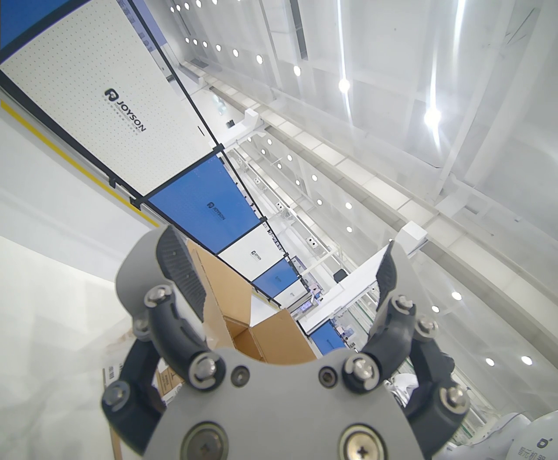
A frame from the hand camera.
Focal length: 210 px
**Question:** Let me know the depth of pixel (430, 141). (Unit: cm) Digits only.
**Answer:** 672.3

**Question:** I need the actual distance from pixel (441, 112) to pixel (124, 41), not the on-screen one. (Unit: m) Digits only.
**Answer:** 7.540

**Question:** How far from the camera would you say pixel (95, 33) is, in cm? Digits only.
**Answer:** 131.0

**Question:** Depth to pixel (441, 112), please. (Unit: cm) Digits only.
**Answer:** 582.2

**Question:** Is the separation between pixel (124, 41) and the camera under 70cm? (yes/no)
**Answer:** No

